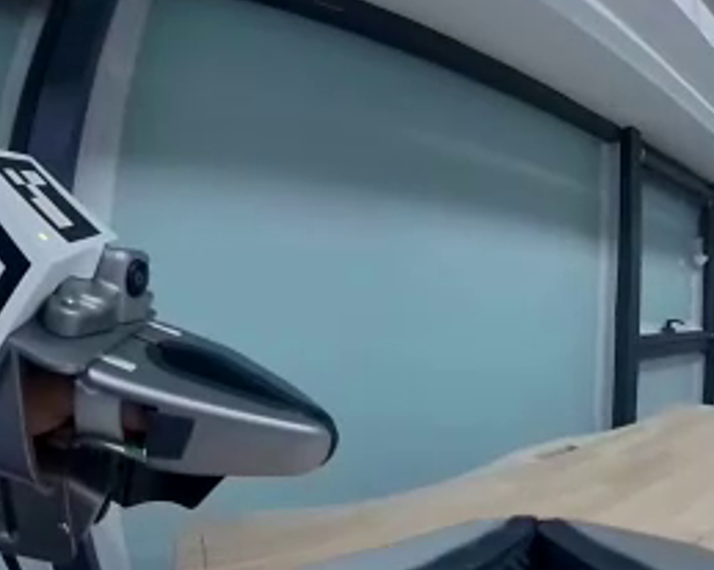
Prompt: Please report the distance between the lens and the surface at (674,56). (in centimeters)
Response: Around 110.1cm.

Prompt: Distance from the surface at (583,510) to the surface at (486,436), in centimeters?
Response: It's about 70.6cm.

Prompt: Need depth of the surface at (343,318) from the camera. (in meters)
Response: The surface at (343,318) sits about 1.053m away.

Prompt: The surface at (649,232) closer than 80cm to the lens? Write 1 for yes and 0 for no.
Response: 0

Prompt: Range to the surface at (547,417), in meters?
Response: Somewhere near 1.303m.

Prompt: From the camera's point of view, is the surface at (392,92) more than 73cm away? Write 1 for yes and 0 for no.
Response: 1

